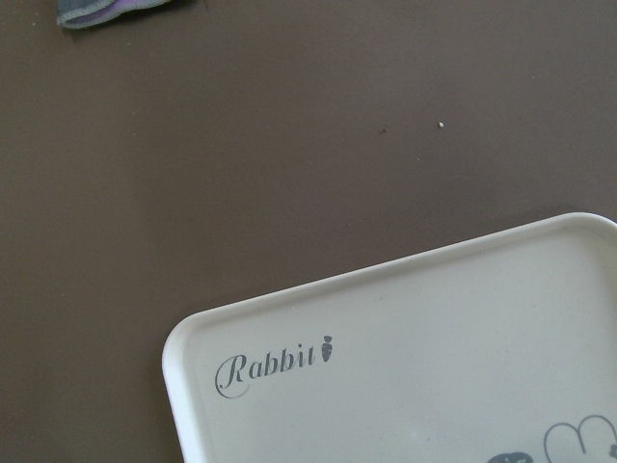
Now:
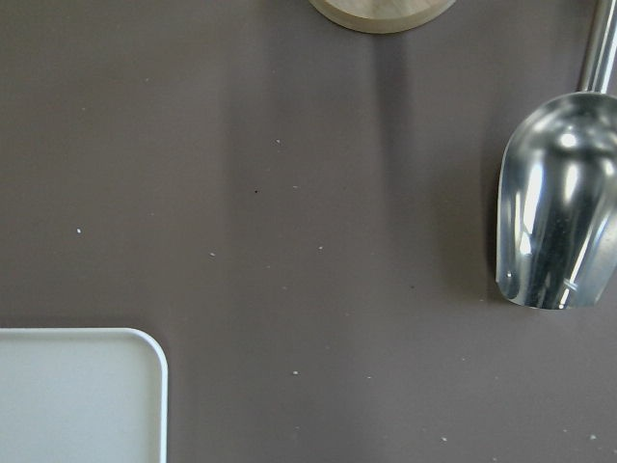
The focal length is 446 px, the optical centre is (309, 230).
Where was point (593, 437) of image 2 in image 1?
out of view
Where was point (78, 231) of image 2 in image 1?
[441, 124]
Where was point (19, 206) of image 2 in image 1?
[351, 120]
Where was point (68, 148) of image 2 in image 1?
[392, 33]
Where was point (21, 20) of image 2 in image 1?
out of view
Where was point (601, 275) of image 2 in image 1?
out of view
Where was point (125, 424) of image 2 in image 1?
[585, 337]
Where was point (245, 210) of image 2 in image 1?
out of view
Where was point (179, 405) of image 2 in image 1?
out of view
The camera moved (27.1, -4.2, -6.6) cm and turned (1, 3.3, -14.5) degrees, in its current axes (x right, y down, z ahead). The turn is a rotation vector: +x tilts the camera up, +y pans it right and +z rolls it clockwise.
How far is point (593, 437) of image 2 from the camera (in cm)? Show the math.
In image 1: out of view, so can't triangulate
Estimated depth ~ 31.1 cm
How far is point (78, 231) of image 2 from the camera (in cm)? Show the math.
In image 1: (441, 124)
Lens distortion: small
Corrected for the turn = (441, 124) rotated by (-1, -3.3, 14.5) degrees = (434, 166)
Disparity in x = 434 - 78 = 356 px
Pixels from centre = 434 - 309 = 125 px
Depth = (focal length * move right - pixels from centre * move ahead) / disparity = (446 * 27.1 - 125 * (-6.6)) / 356 = (12086.6 - (-825)) / 356 = 12911.6 / 356 = 36.3 cm
